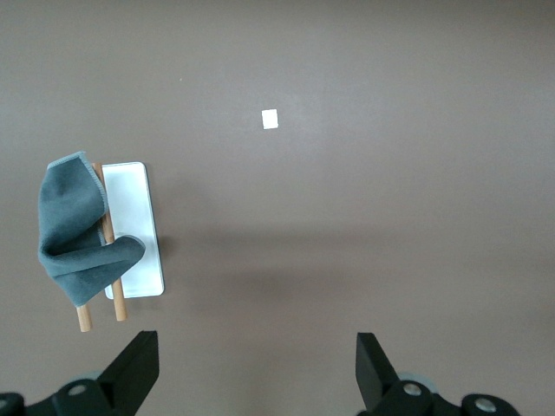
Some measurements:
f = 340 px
The depth of the cloth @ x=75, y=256 is 42.4 cm.
Seen from the wrist camera, the cloth is offset from the fingertips by 25.0 cm left.
